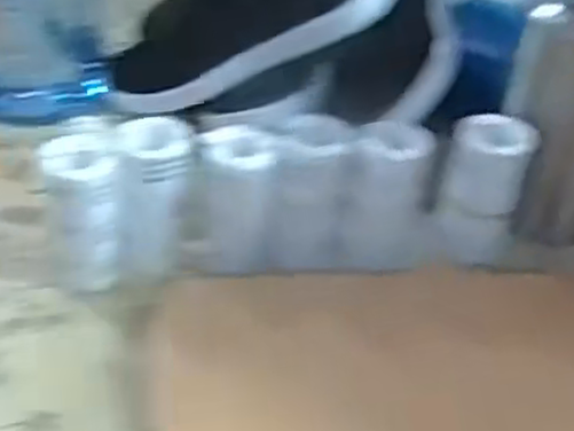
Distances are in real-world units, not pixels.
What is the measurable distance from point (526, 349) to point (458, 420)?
0.061 meters

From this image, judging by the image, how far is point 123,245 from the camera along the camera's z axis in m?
0.550

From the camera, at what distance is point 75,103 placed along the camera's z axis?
0.708 m

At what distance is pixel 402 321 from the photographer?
0.555 metres

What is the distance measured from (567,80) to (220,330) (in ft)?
0.931

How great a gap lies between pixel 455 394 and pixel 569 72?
0.224m

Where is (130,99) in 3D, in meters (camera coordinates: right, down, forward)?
(-0.136, -0.101, 0.720)

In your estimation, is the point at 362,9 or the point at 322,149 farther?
the point at 362,9

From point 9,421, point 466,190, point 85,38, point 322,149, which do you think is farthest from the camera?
point 85,38

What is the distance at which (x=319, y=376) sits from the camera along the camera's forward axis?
0.541 meters

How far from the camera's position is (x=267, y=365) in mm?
535

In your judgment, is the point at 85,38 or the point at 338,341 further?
the point at 85,38

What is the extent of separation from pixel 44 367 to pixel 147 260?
0.101m

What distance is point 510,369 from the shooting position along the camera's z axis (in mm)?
544

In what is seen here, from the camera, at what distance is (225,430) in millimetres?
511

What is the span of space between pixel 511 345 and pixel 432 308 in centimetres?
5.2

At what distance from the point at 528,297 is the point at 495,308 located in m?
0.022

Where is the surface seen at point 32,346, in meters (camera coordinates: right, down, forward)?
(-0.156, 0.080, 0.513)

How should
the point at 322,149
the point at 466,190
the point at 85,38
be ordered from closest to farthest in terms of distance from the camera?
the point at 322,149
the point at 466,190
the point at 85,38

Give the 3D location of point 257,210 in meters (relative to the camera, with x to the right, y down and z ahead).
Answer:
(-0.020, -0.004, 0.569)

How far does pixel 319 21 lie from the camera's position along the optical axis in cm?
63.4

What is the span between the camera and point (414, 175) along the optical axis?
0.550 m
